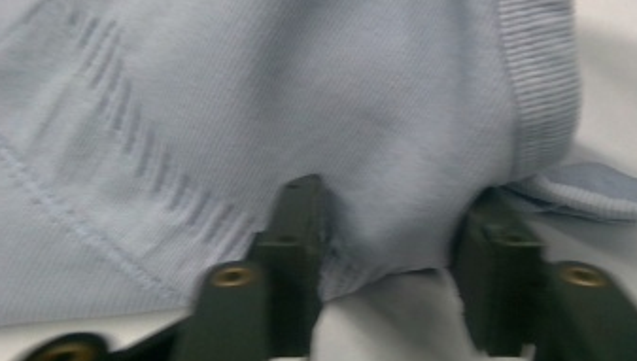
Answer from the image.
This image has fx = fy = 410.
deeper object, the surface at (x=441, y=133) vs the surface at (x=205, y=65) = the surface at (x=205, y=65)
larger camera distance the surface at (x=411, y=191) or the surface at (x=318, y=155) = the surface at (x=318, y=155)
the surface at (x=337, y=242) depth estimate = 105mm
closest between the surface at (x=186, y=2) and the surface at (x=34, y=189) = the surface at (x=186, y=2)
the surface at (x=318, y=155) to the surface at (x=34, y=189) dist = 106mm
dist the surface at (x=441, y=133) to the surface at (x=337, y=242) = 38mm
